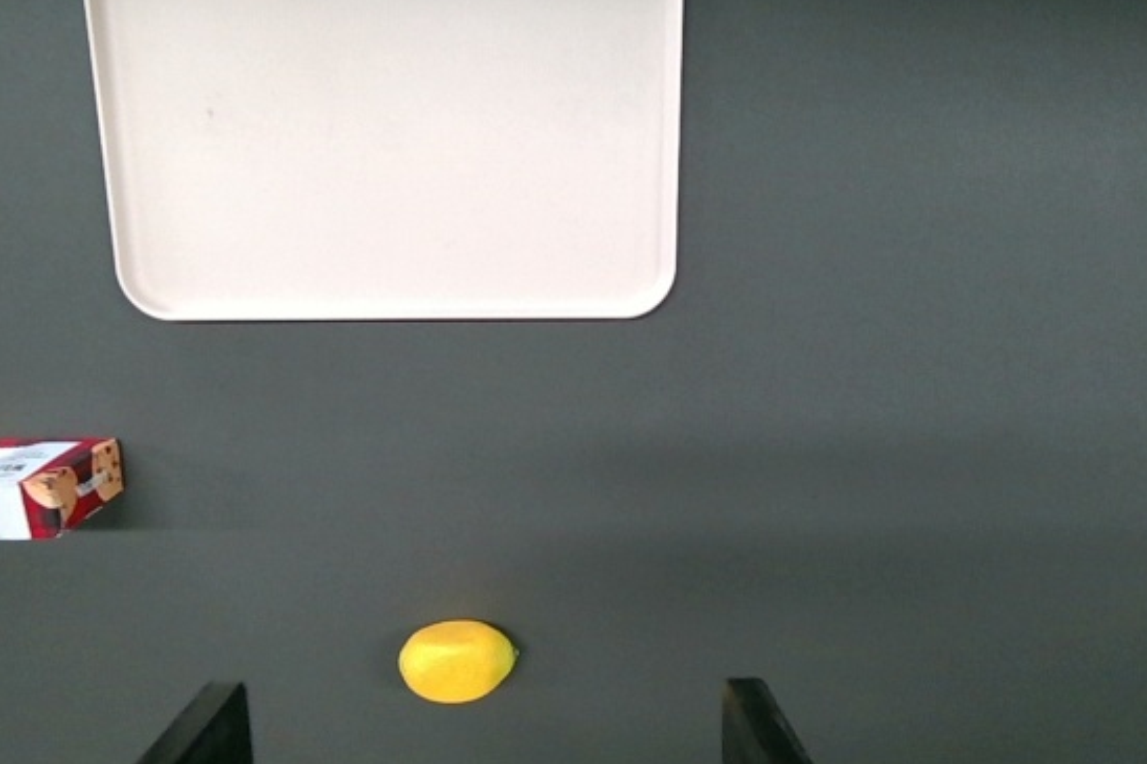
Would the tray at pixel (373, 114) mostly fit inside a crop of the image's left half? Yes
If this photo were printed and then turned round through a full circle, which side would the red cookie box at pixel (5, 486) be on, left or right? Left
